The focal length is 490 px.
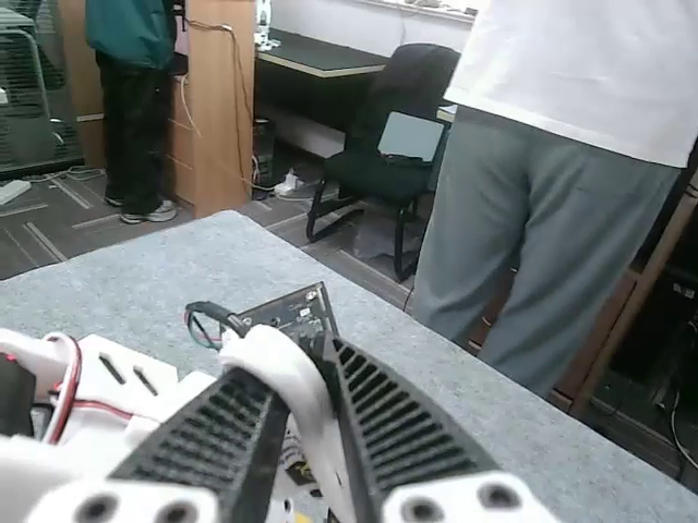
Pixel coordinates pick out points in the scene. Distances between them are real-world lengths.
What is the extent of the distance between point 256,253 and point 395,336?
253 millimetres

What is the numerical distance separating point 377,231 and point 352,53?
0.774 m

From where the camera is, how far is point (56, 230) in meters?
1.852

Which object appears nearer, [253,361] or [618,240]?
[253,361]

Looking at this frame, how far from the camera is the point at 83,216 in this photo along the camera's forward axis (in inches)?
77.22

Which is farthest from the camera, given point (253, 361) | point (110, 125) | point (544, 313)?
point (110, 125)

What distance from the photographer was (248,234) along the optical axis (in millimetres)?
781

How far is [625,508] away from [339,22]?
219.0 cm

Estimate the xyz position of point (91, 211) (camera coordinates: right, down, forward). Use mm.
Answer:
(-1006, -175, 1992)

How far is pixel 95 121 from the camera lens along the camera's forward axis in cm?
225.5

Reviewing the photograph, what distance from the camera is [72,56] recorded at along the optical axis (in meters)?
2.060

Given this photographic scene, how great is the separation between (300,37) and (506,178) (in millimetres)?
1837

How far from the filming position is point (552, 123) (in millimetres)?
680

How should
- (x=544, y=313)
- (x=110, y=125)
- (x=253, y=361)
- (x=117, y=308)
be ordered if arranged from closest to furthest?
(x=253, y=361), (x=117, y=308), (x=544, y=313), (x=110, y=125)

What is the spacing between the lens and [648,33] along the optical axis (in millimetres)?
587

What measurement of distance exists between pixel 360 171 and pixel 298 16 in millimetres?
1046

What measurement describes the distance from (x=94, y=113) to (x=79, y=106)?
2.87 inches

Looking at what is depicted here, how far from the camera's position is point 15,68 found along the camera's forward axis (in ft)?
6.398

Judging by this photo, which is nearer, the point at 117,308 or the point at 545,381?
the point at 117,308

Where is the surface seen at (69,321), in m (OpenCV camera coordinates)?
(-0.320, 0.078, 0.583)

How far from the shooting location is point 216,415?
0.327ft

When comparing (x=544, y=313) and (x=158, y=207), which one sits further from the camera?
(x=158, y=207)

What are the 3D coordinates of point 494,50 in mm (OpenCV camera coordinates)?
(216, -290, 702)
